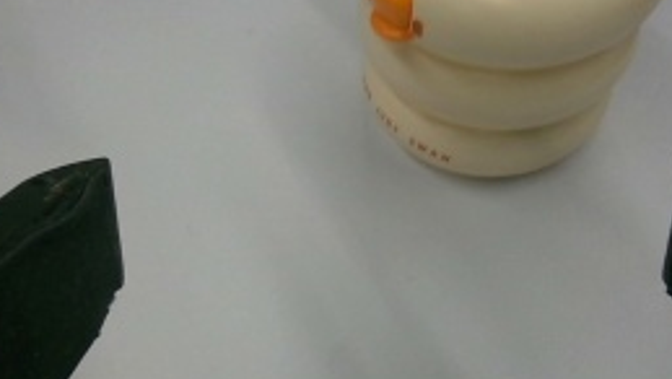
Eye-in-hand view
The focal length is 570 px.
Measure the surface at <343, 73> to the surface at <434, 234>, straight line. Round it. roughly 4 in
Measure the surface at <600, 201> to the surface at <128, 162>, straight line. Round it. roughly 8 in
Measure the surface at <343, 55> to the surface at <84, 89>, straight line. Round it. roughly 5 in
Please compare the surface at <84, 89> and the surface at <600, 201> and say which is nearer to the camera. the surface at <600, 201>
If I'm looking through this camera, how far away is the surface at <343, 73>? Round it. roughly 10 in
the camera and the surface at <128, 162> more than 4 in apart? yes
